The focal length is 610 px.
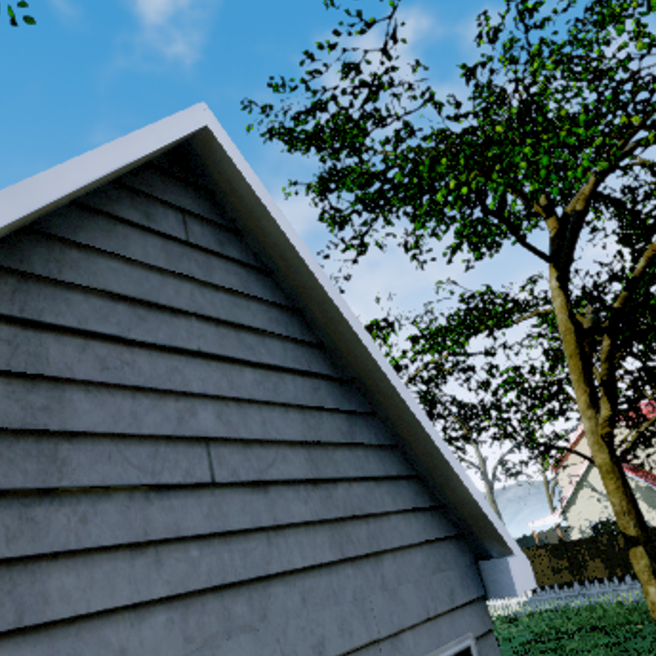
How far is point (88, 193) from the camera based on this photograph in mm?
3325

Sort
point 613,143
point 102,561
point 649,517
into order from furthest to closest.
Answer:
1. point 649,517
2. point 613,143
3. point 102,561

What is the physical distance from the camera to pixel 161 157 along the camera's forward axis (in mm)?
3931

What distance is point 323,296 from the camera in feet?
14.7

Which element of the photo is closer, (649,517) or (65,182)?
(65,182)

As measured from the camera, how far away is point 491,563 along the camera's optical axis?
5424mm

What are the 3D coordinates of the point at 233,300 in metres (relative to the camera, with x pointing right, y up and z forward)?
(-0.63, 0.20, 4.05)

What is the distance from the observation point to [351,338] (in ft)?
15.2

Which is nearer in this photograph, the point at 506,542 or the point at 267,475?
the point at 267,475

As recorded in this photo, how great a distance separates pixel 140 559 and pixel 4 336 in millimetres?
1184

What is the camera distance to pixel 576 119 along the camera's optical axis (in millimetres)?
7911

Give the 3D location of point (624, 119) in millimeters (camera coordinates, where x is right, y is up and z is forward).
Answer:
(3715, 2640, 7561)

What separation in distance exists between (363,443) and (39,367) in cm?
260

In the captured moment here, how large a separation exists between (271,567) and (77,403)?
146 cm

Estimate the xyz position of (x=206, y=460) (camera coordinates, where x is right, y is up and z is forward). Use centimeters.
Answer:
(-67, -71, 339)

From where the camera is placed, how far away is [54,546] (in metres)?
2.56

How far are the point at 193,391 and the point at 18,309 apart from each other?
1060 millimetres

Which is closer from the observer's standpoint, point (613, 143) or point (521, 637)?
point (613, 143)

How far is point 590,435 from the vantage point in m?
12.2

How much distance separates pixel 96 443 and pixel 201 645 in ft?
3.52

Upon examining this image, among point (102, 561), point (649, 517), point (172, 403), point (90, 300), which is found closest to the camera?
point (102, 561)

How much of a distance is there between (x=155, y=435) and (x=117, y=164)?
1432 millimetres

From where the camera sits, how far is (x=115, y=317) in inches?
126
